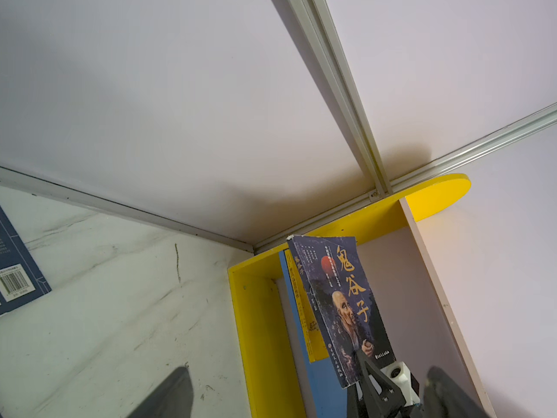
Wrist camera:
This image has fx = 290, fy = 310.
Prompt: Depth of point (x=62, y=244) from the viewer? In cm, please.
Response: 39.6 centimetres

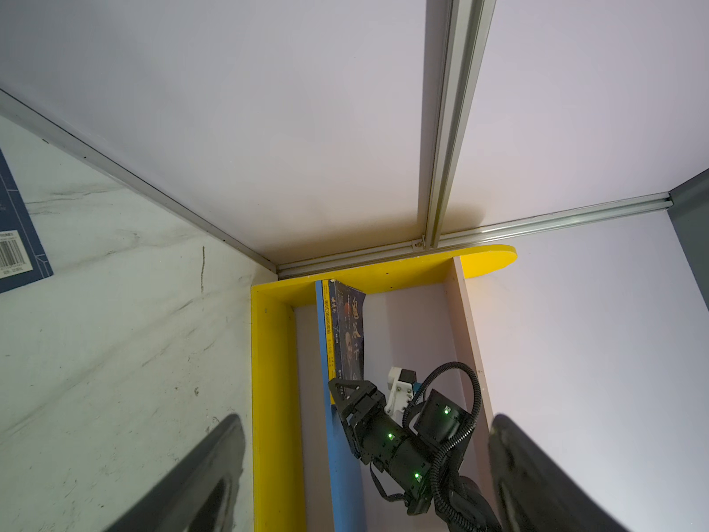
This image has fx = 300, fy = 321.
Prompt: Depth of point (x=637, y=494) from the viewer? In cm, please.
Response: 56.5 centimetres

